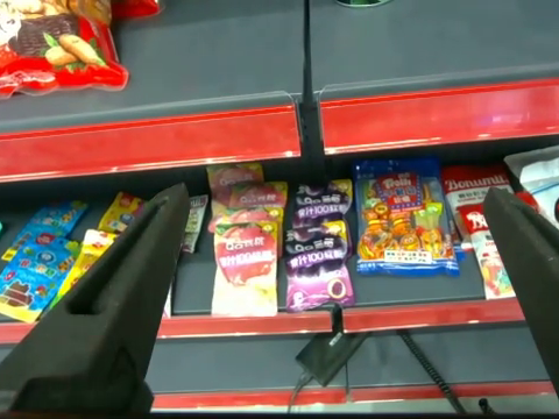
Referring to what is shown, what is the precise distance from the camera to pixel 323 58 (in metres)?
0.304

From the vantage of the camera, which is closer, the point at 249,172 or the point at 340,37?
the point at 340,37

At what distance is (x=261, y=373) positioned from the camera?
2.994 ft

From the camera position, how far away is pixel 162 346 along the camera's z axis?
0.992 meters

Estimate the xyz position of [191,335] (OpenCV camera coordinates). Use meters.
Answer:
(-0.150, 0.219, 0.661)

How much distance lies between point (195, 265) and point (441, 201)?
459 millimetres

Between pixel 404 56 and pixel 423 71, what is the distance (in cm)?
2.6

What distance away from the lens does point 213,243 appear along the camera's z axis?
72.2 centimetres

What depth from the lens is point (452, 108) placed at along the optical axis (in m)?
0.263

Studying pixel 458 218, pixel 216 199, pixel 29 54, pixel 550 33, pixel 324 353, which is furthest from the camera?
pixel 324 353

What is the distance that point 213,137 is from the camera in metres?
0.302

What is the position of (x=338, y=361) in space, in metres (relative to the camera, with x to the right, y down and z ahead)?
(0.143, 0.367, 0.890)

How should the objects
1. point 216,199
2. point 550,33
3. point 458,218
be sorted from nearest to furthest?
point 550,33
point 458,218
point 216,199

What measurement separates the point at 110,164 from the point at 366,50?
0.231 metres

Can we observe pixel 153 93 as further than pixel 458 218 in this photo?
No

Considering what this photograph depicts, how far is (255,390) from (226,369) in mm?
89

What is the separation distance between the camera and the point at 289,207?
72.5 centimetres

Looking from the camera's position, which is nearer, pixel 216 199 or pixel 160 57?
pixel 160 57

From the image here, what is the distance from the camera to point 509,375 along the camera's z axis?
2.744ft

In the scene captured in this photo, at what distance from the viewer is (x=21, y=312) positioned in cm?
69.6

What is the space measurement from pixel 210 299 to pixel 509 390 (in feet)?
2.445

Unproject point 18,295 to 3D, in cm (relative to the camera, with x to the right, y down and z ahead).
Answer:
(-46.5, 15.4, 70.9)

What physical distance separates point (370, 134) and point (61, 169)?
261mm
